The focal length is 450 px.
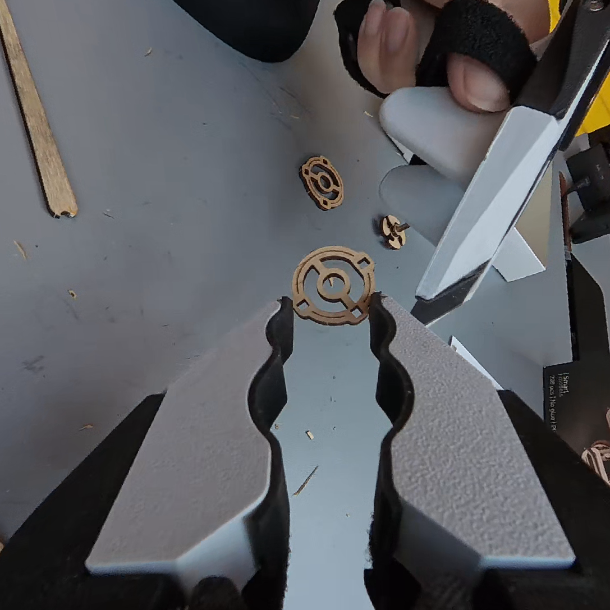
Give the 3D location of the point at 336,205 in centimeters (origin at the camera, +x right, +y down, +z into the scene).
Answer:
(1.9, -5.2, 25.6)

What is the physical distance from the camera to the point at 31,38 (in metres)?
0.178

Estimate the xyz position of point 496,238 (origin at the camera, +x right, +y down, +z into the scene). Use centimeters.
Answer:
(6.2, -2.0, 14.2)

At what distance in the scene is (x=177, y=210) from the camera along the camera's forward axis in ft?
0.641

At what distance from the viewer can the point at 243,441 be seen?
0.082 meters

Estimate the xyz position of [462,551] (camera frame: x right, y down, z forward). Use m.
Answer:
(0.023, 0.036, 0.060)

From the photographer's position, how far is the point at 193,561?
6.2cm

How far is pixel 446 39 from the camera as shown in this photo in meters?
0.155

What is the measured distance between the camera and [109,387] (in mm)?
158

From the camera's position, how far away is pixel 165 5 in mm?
223

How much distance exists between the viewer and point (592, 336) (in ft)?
1.589

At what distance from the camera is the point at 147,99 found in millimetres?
202

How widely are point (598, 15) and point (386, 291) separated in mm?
161
